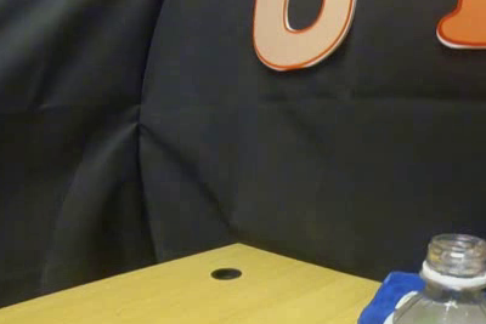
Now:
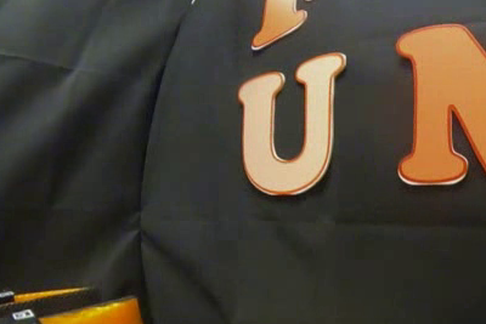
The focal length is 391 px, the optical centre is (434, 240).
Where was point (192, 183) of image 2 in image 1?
[197, 70]
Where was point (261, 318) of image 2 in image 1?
[262, 218]
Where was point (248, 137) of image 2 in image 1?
[260, 12]
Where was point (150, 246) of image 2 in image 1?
[148, 140]
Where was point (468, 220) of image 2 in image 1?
out of view
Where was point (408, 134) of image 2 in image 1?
out of view
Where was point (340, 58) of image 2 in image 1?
out of view
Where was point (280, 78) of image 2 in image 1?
out of view
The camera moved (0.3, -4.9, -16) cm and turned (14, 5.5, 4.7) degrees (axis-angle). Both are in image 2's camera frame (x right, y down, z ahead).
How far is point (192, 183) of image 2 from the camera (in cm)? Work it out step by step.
Same point in image 1: (197, 70)
Lens distortion: too large to triangulate
Depth by eye ~ 84.9 cm
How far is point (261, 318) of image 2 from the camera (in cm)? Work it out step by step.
Same point in image 1: (262, 218)
Lens distortion: too large to triangulate
Depth by eye ~ 79.9 cm
